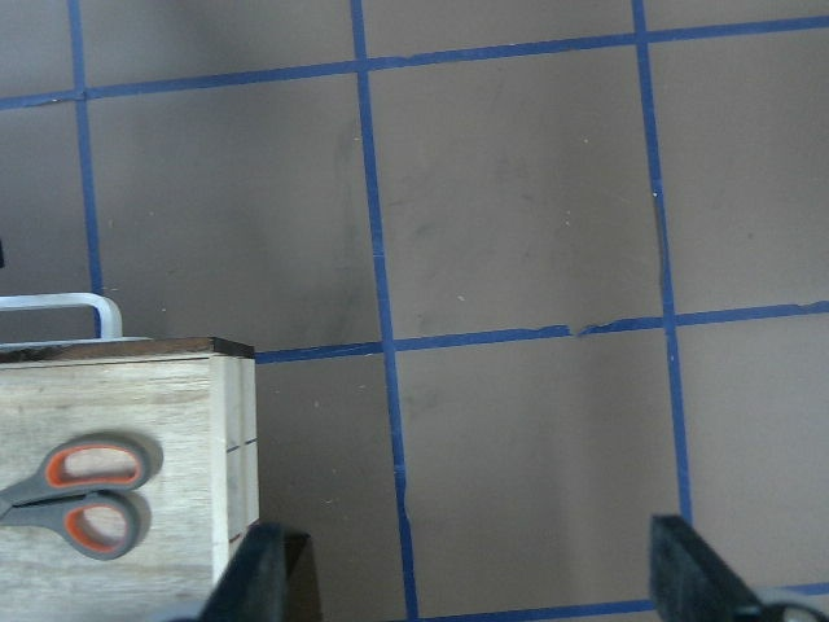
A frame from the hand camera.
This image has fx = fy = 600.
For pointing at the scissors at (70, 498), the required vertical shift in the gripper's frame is down.
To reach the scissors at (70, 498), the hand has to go left.
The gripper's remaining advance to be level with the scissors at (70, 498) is 22.3 cm.
